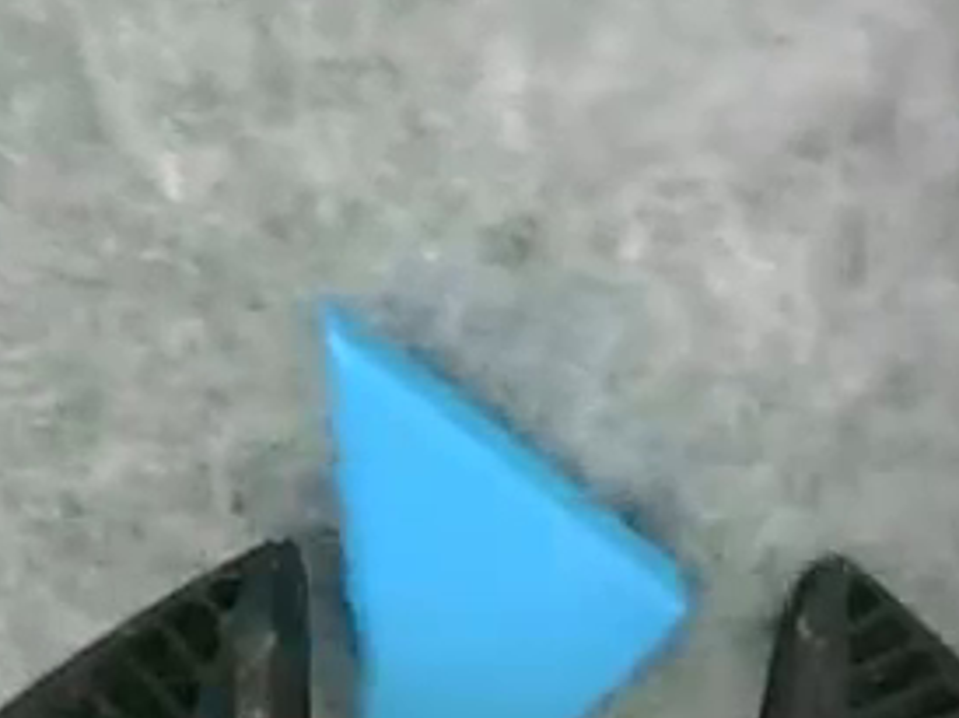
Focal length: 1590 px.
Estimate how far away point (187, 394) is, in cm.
11.8
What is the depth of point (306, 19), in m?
0.10
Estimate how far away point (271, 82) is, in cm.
10.7
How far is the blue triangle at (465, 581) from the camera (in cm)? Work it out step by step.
True span: about 2.5 cm
Endpoints: (341, 596), (672, 557)
Apparent span = sqrt((672 - 341)^2 + (596 - 557)^2) = 333 px
Depth = focal length * true span / apparent span = 1590 * 2.5 / 333 = 11.9 cm
